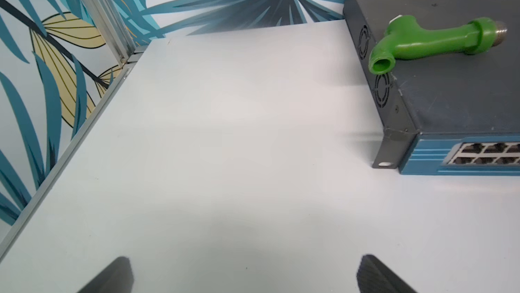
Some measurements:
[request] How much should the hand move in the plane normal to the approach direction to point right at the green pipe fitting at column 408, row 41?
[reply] Right 145 mm; up 61 mm
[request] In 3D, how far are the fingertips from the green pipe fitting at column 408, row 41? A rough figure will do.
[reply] Roughly 221 mm
